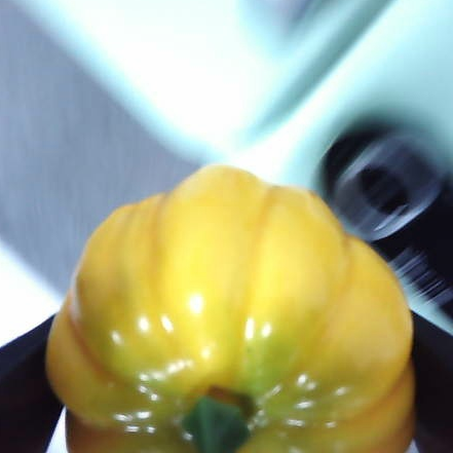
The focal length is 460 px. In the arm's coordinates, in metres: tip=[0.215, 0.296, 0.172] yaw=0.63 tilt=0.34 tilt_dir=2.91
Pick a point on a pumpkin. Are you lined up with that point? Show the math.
Pumpkin: at (233, 321)
Going straight down, the gripper lands at: (234, 316)
Gap right in the image ≈ 0.009 m
Gap up in the image ≈ 0.016 m
Image right, in the arm's axes = (cos(yaw), sin(yaw)) = (cos(0.63), sin(0.63)) = (0.808, 0.589)
Image up, in the arm's axes = (-sin(yaw), cos(yaw)) = (-0.589, 0.808)
Move = gap right × image right + gap up × image up = 0.009 × (0.808, 0.589) + 0.016 × (-0.589, 0.808) = (-0.002, 0.018) m
Goal = tip + move = (0.215, 0.296) + (-0.002, 0.018) = (0.213, 0.314) m
Distance to move = √((-0.002)² + 0.018²) = 0.018 m
Lined up (within 0.02 m)? 0.018 < 0.02, so yes
